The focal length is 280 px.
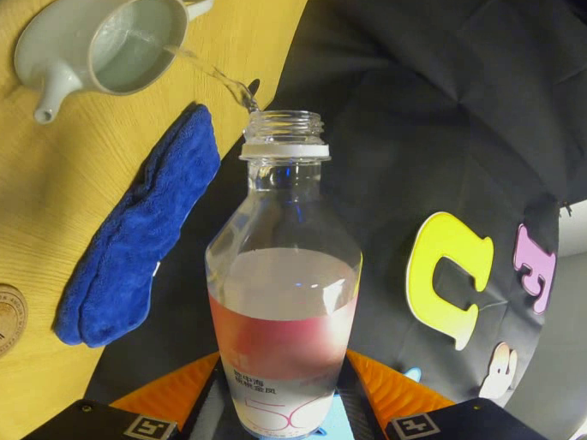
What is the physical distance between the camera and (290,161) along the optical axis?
8.2 centimetres

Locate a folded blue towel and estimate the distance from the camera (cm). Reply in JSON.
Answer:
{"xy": [137, 246], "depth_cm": 27.3}

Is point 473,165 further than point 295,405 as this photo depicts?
Yes

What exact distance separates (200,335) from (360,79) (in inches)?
24.42

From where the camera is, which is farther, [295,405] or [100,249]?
[100,249]

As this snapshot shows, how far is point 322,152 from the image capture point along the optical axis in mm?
84

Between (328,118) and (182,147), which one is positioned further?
(328,118)

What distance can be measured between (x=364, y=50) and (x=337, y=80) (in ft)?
0.367

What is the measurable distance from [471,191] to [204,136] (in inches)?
21.38

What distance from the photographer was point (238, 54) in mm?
300

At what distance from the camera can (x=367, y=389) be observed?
86mm

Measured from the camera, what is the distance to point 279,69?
490 mm

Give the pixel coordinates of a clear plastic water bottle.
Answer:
[283, 280]

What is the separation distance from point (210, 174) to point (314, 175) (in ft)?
1.103

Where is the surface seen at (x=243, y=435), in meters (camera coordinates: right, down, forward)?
(-0.085, 0.447, 0.346)

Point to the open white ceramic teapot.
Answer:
[107,40]

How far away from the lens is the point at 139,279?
1.013 feet

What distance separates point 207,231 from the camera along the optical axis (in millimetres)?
480

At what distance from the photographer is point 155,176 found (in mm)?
254

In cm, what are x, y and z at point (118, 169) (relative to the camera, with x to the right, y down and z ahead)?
(-16.5, -5.7, 21.8)
